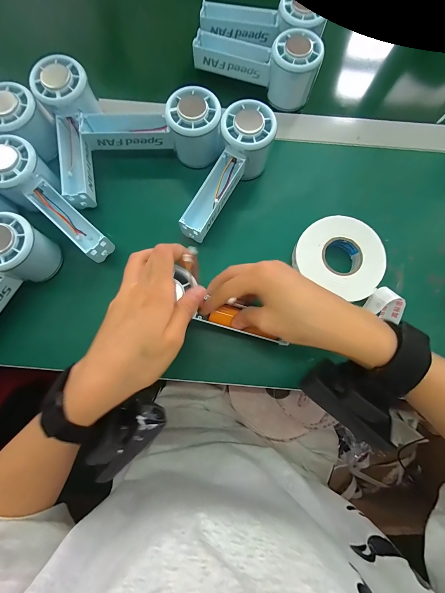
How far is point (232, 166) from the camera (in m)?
0.271
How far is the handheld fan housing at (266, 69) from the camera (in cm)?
33.0
